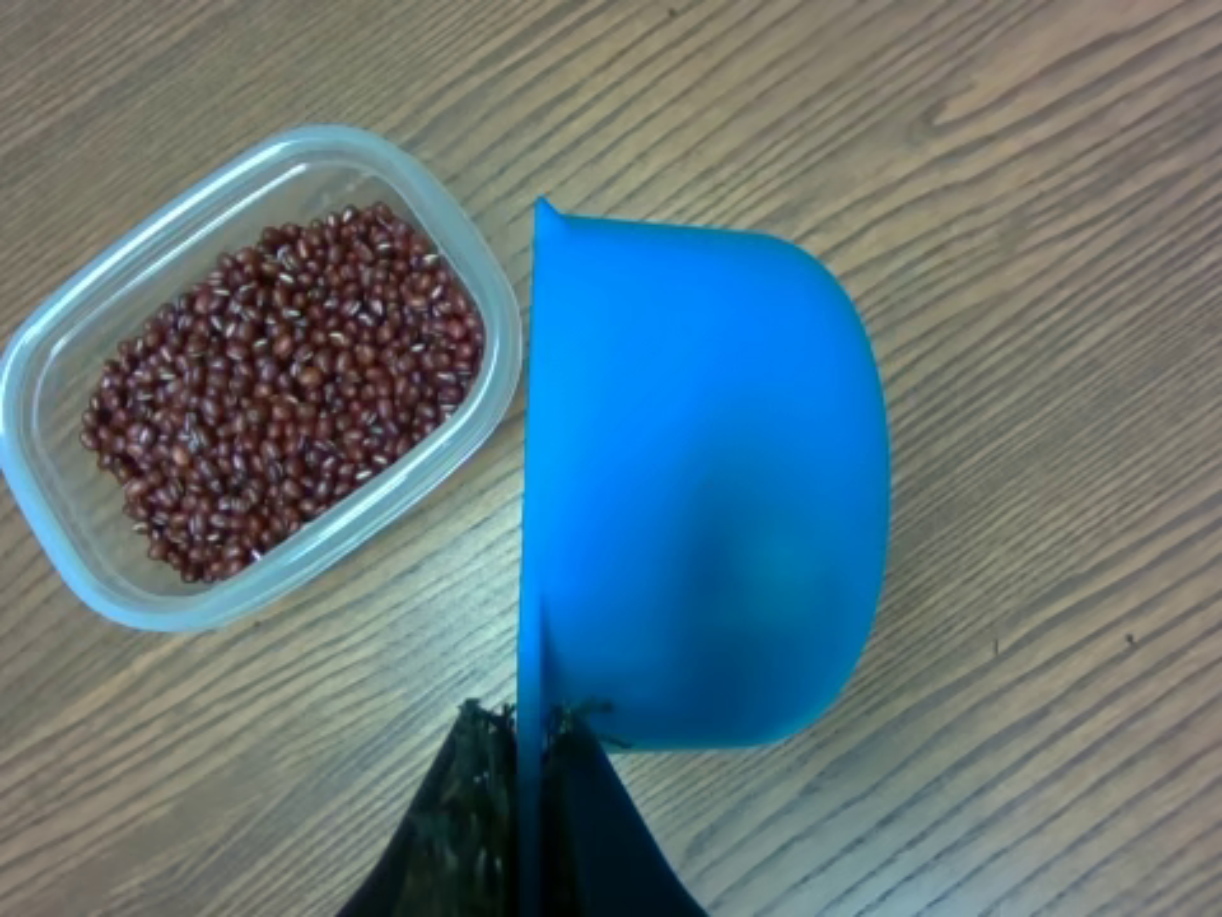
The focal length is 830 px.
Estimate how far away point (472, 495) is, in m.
0.309
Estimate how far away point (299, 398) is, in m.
0.268
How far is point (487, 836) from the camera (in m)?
0.064
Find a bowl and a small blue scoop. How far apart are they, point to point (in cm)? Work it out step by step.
Bowl: pixel (327, 166), depth: about 26.2 cm
Small blue scoop: pixel (706, 508), depth: about 9.5 cm
Difference in the image plane: about 13.1 cm
Depth difference = 26.2 - 9.5 = 16.7 cm
Total distance = sqrt(difference in the image plane^2 + depth difference^2) = sqrt(13.1^2 + 16.7^2) = 21.2 cm
